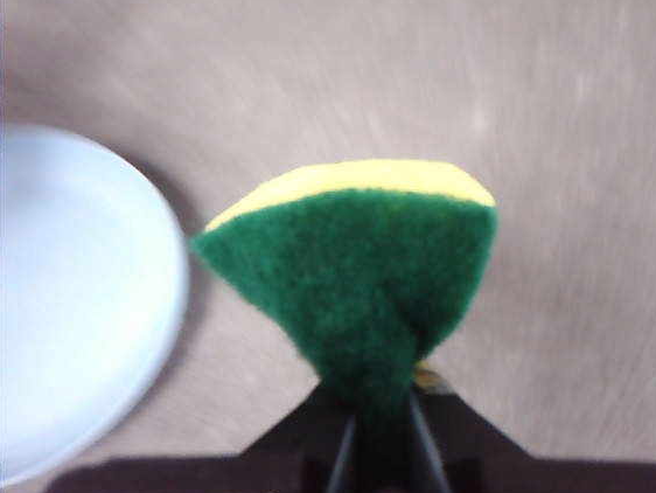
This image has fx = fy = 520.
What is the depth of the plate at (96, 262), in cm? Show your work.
Actual span ~ 17.1 cm
Opposite edges: (92, 141), (94, 440)
Apparent span = sqrt((94 - 92)**2 + (440 - 141)**2) = 299 px
Depth = focal length * actual span / apparent span = 520 * 17.1 / 299 = 29.7 cm
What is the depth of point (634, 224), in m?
0.352
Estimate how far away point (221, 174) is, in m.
0.341
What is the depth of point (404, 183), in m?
0.098
